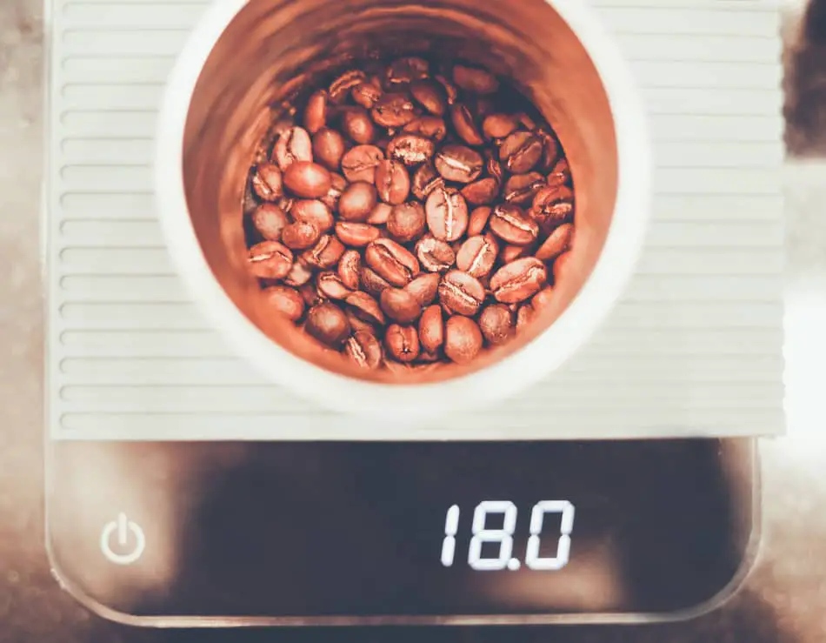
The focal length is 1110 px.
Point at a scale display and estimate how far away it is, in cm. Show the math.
Location: (403, 529)
Endpoints: (54, 529), (748, 529)
Span in the image = 748 − 54 = 694 px
Real span ≈ 13.8 cm
Depth = focal length × real span / span in the image = 1110 × 13.8 / 694 = 22.1 cm
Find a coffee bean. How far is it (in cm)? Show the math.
Location: (519, 280)
Endpoints: (493, 294), (544, 267)
Span in the image = √((544 − 493)² + (294 − 267)²) = 58 px
Real span ≈ 1.2 cm
Depth = focal length × real span / span in the image = 1110 × 1.2 / 58 = 23.0 cm
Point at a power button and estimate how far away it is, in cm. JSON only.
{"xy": [123, 540], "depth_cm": 22.3}
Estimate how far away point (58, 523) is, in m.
0.225
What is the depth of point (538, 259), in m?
0.230
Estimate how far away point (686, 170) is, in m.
0.204
